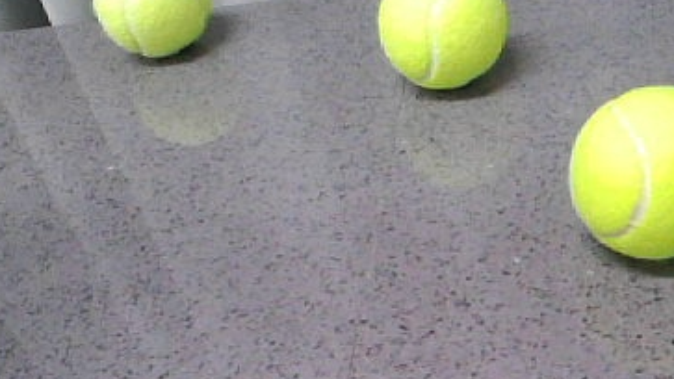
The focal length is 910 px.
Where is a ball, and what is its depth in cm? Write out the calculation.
Position in the image: (660, 156)
Endpoints: (660, 86), (660, 259)
Size in pixels = 259 − 86 = 173 px
Actual size ≈ 6.5 cm
Distance from the camera = focal length × actual size ÷ size in pixels = 910 × 6.5 ÷ 173 = 34.2 cm
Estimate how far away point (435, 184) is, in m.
0.433
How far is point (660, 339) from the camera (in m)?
0.335
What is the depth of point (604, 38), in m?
0.521
